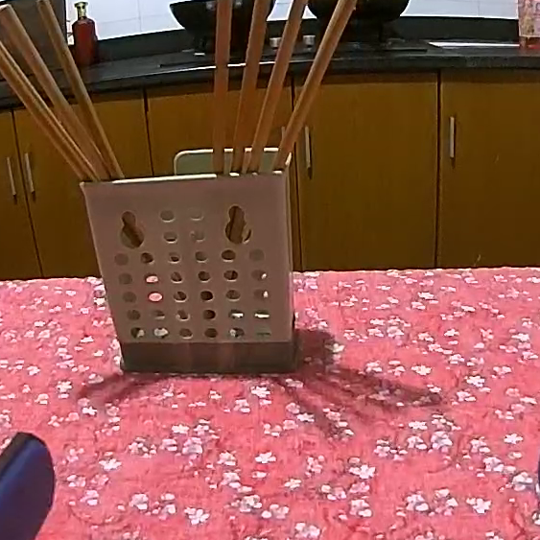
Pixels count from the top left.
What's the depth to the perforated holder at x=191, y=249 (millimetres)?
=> 372 millimetres
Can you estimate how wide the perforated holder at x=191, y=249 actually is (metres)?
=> 0.13 metres
